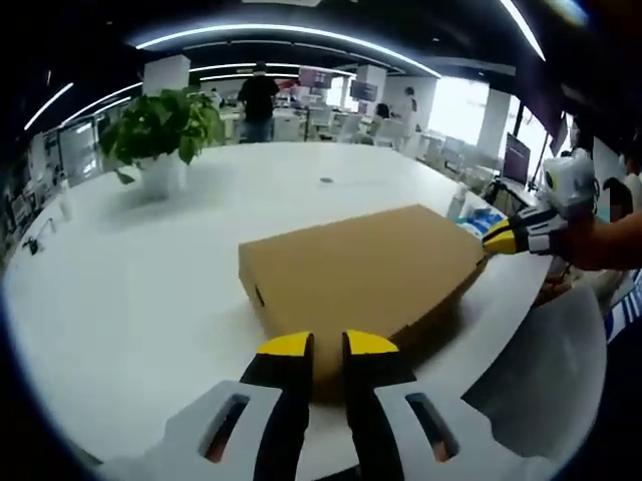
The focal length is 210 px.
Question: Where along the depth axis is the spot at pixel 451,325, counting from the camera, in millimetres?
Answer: approximately 253 millimetres

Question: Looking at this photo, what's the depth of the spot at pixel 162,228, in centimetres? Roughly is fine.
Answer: approximately 34 centimetres

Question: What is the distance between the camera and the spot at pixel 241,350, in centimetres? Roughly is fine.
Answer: approximately 20 centimetres

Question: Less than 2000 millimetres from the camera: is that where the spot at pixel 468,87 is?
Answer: no

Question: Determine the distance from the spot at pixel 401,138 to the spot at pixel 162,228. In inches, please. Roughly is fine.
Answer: approximately 145 inches

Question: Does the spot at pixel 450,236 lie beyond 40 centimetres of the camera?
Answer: no

